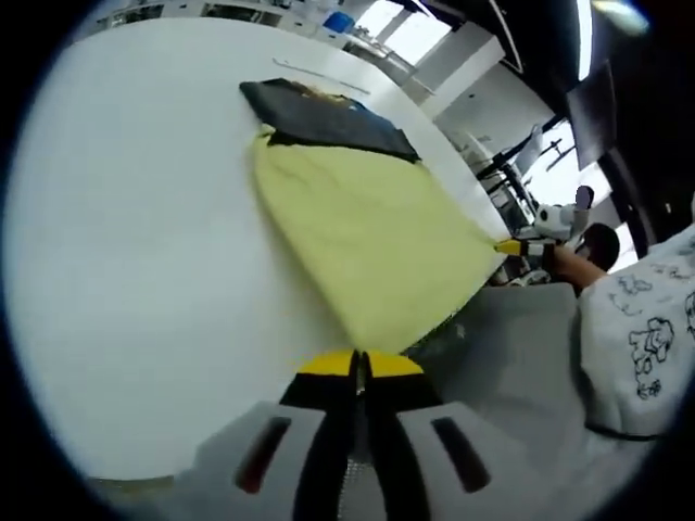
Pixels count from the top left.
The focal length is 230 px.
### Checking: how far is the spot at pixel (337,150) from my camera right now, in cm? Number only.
28.0

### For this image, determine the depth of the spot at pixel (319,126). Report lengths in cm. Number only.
28.3

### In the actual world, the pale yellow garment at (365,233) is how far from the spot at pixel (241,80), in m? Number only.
0.325

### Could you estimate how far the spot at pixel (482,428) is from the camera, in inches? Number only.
1.9

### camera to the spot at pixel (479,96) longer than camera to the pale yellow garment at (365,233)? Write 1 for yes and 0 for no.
1

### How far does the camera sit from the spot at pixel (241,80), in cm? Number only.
25.2

